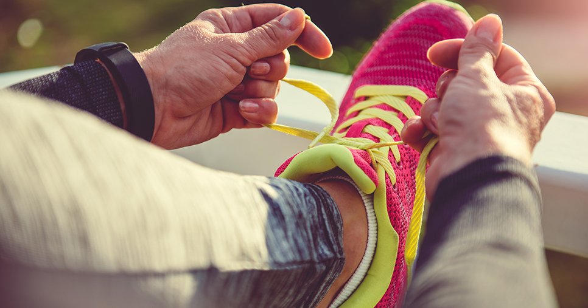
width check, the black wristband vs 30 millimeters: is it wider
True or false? False
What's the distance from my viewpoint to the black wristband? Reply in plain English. The estimated depth of the black wristband from the camera is 346 millimeters.
